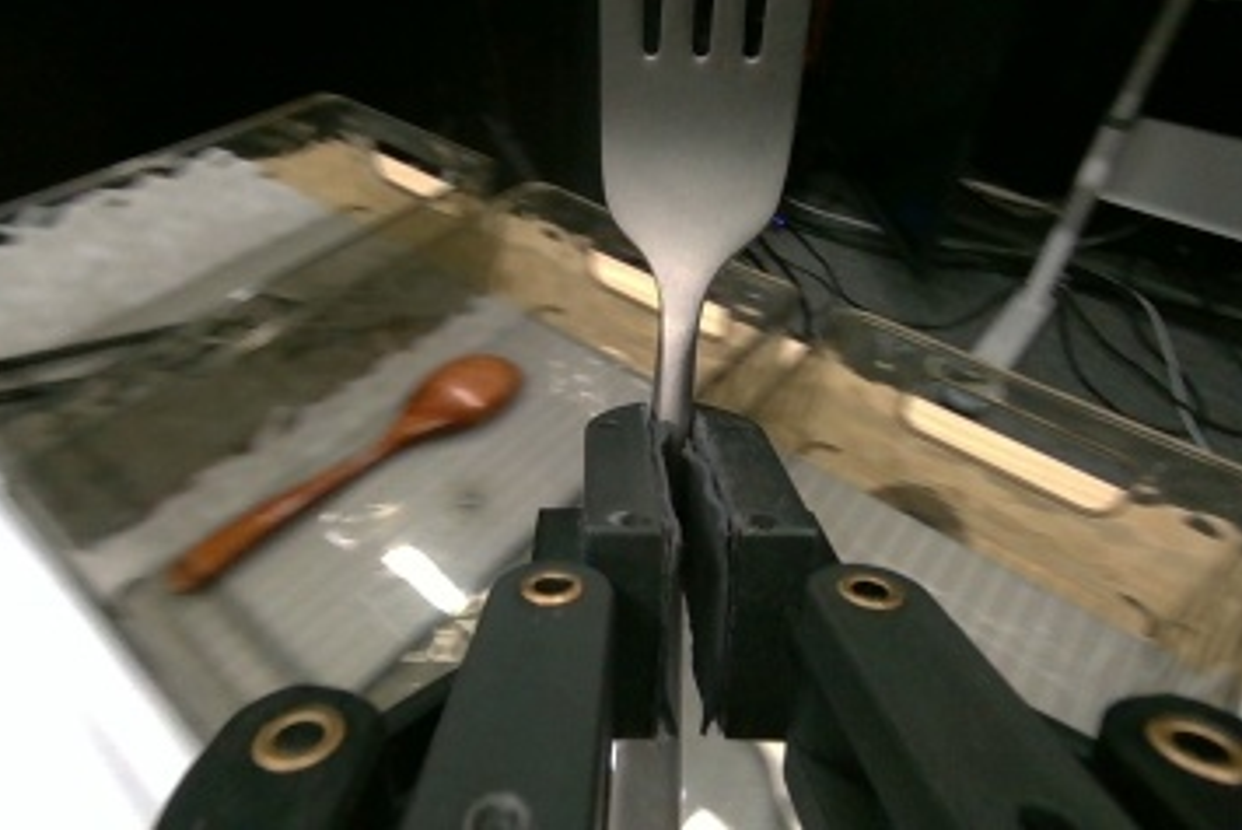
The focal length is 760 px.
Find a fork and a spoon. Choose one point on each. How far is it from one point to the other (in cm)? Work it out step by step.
Fork: pixel (701, 71), depth ~ 8.0 cm
Spoon: pixel (470, 386), depth ~ 36.4 cm
Offset across the image ~ 7.3 cm
Depth offset = 36.4 - 8.0 = 28.4 cm
Straight-line distance = sqrt(offset across the image**2 + depth offset**2) = sqrt(7.3**2 + 28.4**2) = 29.3 cm
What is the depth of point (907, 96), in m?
1.346
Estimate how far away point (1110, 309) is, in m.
1.502
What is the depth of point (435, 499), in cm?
33.2
